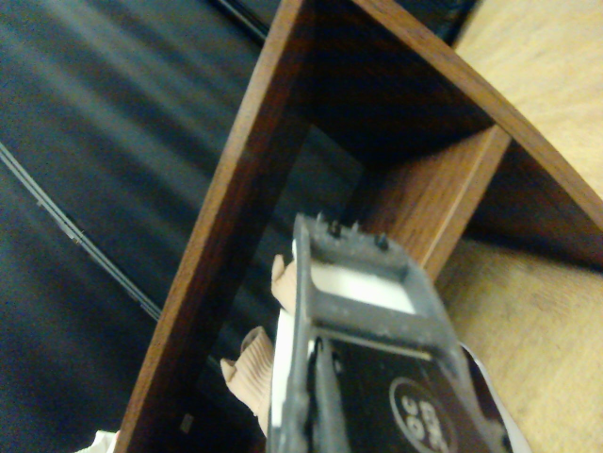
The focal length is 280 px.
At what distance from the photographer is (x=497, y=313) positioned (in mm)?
235

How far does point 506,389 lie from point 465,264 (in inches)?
4.98

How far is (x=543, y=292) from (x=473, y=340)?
0.069 meters

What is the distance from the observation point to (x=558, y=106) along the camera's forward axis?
0.312 metres

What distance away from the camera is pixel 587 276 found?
0.189 m

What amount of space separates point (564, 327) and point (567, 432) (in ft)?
0.212

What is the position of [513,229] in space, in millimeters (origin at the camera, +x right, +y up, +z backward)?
(202, -21, -243)

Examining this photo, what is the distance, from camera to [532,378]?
18.6cm

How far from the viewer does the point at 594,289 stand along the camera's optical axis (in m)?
0.180

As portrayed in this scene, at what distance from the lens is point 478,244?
11.77 inches

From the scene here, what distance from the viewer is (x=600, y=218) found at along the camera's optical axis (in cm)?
14.5

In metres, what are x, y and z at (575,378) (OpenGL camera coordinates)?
(0.179, -0.105, -0.163)

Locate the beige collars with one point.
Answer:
(255,363)

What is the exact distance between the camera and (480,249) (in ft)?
0.953
